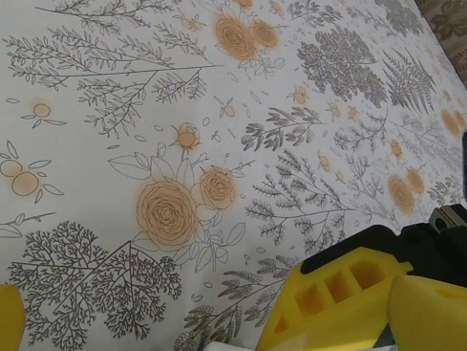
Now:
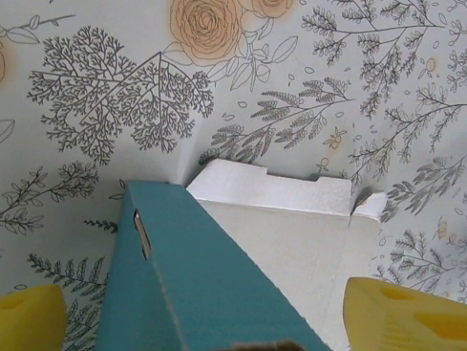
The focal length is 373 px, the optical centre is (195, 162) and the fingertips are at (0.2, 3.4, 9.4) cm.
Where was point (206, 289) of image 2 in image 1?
out of view
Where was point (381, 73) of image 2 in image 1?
[321, 248]
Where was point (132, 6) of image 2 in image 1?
[105, 204]
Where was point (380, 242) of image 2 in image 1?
out of view
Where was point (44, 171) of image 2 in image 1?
out of view
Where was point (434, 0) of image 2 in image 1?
[341, 191]
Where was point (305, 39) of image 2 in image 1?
[251, 225]
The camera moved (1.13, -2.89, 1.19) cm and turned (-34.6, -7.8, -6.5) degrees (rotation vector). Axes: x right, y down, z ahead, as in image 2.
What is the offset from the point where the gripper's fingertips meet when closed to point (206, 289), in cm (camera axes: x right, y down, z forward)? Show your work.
Same point in image 1: out of view, so can't triangulate
Depth ≈ 8.3 cm
Right of the camera = (x − centre x) × depth ÷ focal length = (206 − 195) × 8.3 ÷ 373 = 0.2 cm
Down from the camera = (y − centre y) × depth ÷ focal length = (289 − 162) × 8.3 ÷ 373 = 2.8 cm
From the fingertips = (right, down, depth) − fingertips = (0.2, 2.8, 8.3) − (0.2, 3.4, 9.4) = (0.0, -0.6, -1.1) cm
If I closed now, would that point be between the fingertips? yes
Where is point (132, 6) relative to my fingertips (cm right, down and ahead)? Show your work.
Same point in image 1: (105, 204)
Lens distortion: small
Corrected for the turn = (105, 204) rotated by (34.6, 7.8, 6.5) degrees = (160, -45)
Parallax in y = -45 − 6 = -51 px
Pixels from centre = -45 − 162 = -207 px
Depth = (focal length × move down − pixels from centre × move ahead) ÷ parallax = (373 × (-2.89) − (-207) × 1.19) ÷ (-51) = (-1077.97 − (-246.33)) ÷ (-51) = -831.64 ÷ (-51) = 16.3 cm
Right of the camera = (x − centre x) × depth ÷ focal length = (132 − 195) × 16.3 ÷ 373 = -2.8 cm
Down from the camera = (y − centre y) × depth ÷ focal length = (6 − 162) × 16.3 ÷ 373 = -6.8 cm
From the fingertips = (right, down, depth) − fingertips = (-2.8, -6.8, 16.3) − (0.2, 3.4, 9.4) = (-3.0, -10.2, 6.9) cm
If I closed now, would that point be between the fingertips? no
